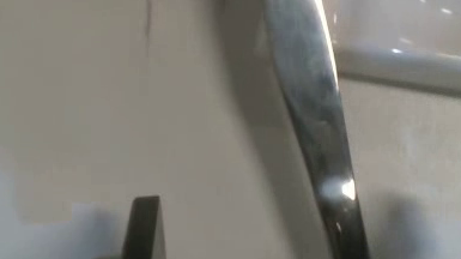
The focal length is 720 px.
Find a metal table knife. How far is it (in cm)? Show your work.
Location: (299, 38)
Edge pixels: (277, 69), (334, 58)
Span in pixels = sqrt((334 - 277)^2 + (69 - 58)^2) = 58 px
Real span: about 1.5 cm
Distance from the camera = focal length * real span / span in pixels = 720 * 1.5 / 58 = 18.6 cm
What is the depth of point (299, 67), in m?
0.195
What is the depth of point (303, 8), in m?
0.193
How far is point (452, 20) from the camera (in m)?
0.205
